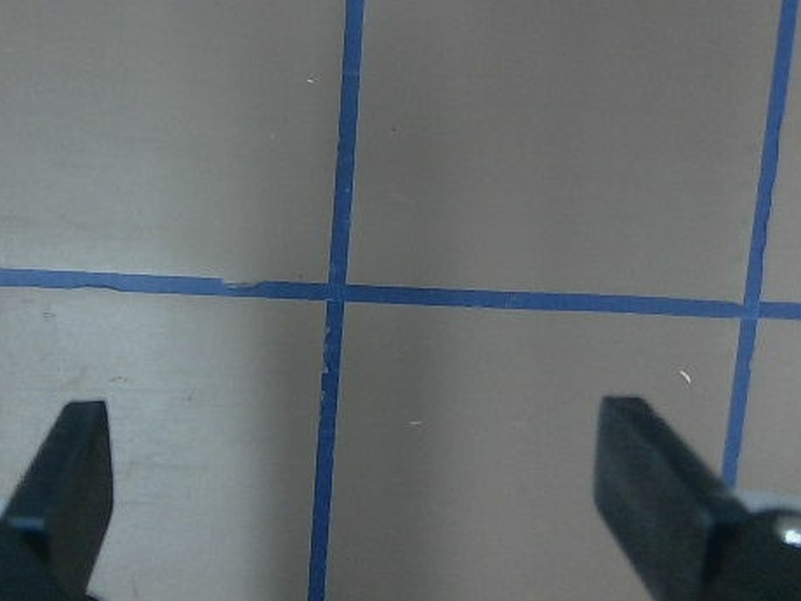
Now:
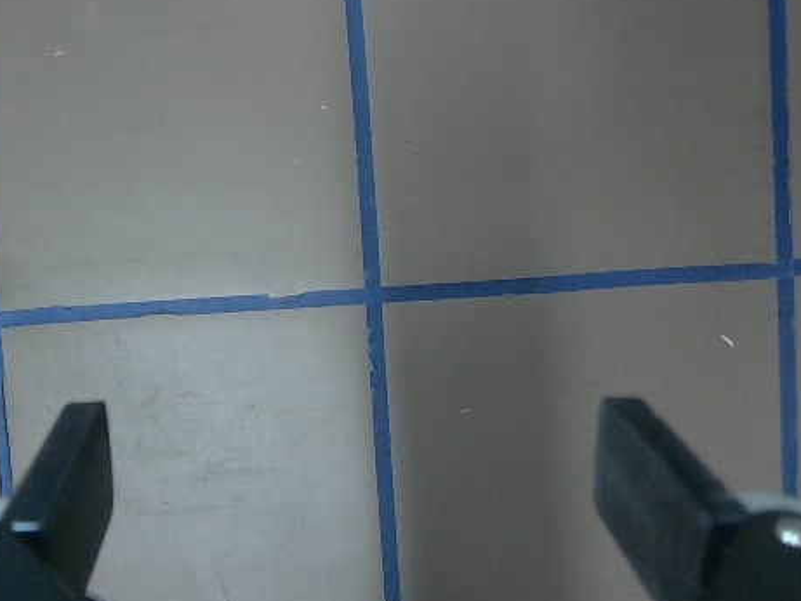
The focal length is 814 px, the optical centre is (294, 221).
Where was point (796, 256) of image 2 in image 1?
[763, 298]
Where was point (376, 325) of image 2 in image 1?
[335, 325]
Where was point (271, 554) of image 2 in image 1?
[191, 557]
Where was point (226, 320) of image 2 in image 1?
[172, 302]
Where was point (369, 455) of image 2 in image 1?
[309, 461]
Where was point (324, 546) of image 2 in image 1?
[249, 552]
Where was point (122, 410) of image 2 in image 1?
[40, 389]
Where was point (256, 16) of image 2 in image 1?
out of view
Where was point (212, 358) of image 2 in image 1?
[151, 342]
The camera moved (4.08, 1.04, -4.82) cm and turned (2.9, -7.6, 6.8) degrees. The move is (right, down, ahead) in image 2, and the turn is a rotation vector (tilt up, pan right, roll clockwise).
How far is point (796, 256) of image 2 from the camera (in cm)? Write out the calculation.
Same point in image 1: (763, 298)
Lens distortion: small
Without the rotation = (763, 298) rotated by (-2.9, 7.6, -6.8) degrees = (931, 280)
Disparity in x = 931 − 796 = 135 px
Pixels from centre = 931 − 294 = 637 px
Depth = (focal length × move right − pixels from centre × move ahead) ÷ disparity = (814 × 4.08 − 637 × (-4.82)) ÷ 135 = (3321.12 − (-3070.34)) ÷ 135 = 6391.46 ÷ 135 = 47.3 cm
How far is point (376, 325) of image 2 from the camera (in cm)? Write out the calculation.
Same point in image 1: (335, 325)
Lens distortion: small
Without the rotation = (335, 325) rotated by (-2.9, 7.6, -6.8) degrees = (460, 357)
Disparity in x = 460 − 376 = 84 px
Pixels from centre = 460 − 294 = 166 px
Depth = (focal length × move right − pixels from centre × move ahead) ÷ disparity = (814 × 4.08 − 166 × (-4.82)) ÷ 84 = (3321.12 − (-800.12)) ÷ 84 = 4121.24 ÷ 84 = 49.1 cm
